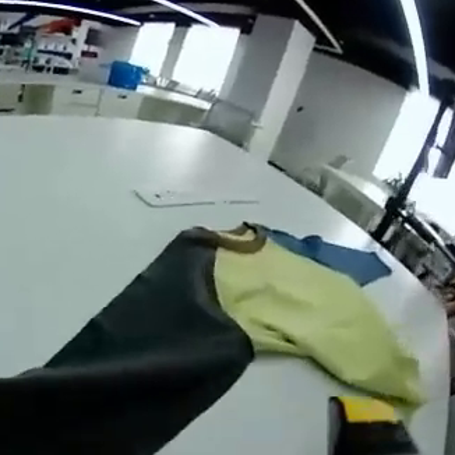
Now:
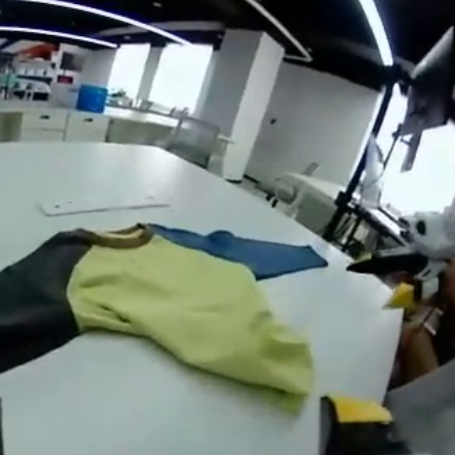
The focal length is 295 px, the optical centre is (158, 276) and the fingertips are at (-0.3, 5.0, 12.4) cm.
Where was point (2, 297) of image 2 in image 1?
[151, 317]
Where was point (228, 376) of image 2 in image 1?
[372, 391]
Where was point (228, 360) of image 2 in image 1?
[375, 377]
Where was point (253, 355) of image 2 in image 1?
[390, 370]
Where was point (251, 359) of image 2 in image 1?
[390, 374]
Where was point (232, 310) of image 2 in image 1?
[359, 325]
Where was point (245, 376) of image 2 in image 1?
[385, 390]
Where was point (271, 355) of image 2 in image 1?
[399, 369]
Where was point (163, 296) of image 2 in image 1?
[306, 312]
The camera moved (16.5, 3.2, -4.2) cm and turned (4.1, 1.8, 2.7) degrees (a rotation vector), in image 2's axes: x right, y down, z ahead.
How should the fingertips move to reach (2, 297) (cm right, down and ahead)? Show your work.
Match in image 1: (151, 317)
Lens distortion: too large to triangulate
Depth by eye ≈ 29.0 cm
Right of the camera ≈ -17.2 cm
Down from the camera ≈ 2.4 cm
From the fingertips = (right, down, depth) - fingertips = (-17.2, 2.4, 29.0) - (-0.3, 5.0, 12.4) = (-16.9, -2.6, 16.6) cm
Between the fingers? no
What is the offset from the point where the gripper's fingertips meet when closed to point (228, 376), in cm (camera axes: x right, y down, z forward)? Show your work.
Match in image 1: (372, 391)
Lens distortion: too large to triangulate
Depth by eye ≈ 28.2 cm
Right of the camera ≈ 7.1 cm
Down from the camera ≈ 10.2 cm
From the fingertips = (right, down, depth) - fingertips = (7.1, 10.2, 28.2) - (-0.3, 5.0, 12.4) = (7.4, 5.2, 15.8) cm
Between the fingers? no
